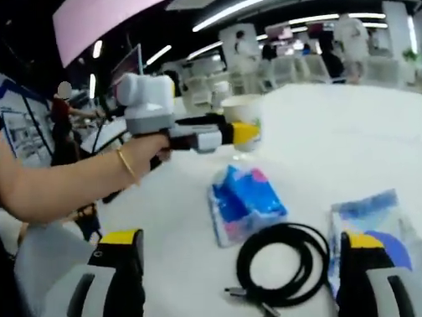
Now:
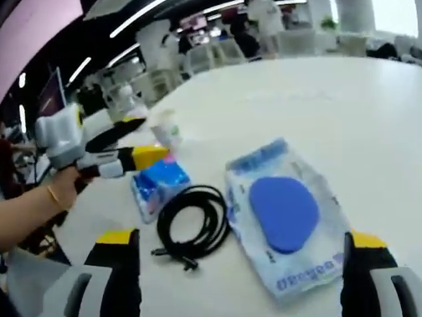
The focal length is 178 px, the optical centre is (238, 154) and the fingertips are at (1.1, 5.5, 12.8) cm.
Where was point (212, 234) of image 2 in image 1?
[302, 283]
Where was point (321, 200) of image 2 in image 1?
[417, 267]
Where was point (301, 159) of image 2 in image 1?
[407, 217]
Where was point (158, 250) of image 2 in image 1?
[235, 289]
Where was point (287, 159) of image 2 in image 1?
[395, 214]
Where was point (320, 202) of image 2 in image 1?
[416, 270]
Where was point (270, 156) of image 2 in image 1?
[379, 206]
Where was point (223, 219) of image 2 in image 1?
[320, 270]
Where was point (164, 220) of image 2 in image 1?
[246, 252]
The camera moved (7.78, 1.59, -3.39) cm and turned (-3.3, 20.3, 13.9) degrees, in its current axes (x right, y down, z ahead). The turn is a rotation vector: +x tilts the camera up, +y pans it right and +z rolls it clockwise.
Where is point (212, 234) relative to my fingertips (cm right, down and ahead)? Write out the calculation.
Match in image 1: (302, 283)
Lens distortion: too large to triangulate
Depth by eye ≈ 20.4 cm
Right of the camera ≈ -3.2 cm
Down from the camera ≈ 9.9 cm
From the fingertips = (right, down, depth) - fingertips = (-3.2, 9.9, 20.4) - (1.1, 5.5, 12.8) = (-4.3, 4.4, 7.6) cm
Between the fingers? no
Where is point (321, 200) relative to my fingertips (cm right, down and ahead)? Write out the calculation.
Match in image 1: (417, 267)
Lens distortion: too large to triangulate
Depth by eye ≈ 19.3 cm
Right of the camera ≈ 10.0 cm
Down from the camera ≈ 5.5 cm
From the fingertips = (right, down, depth) - fingertips = (10.0, 5.5, 19.3) - (1.1, 5.5, 12.8) = (8.9, 0.0, 6.5) cm
Between the fingers? no
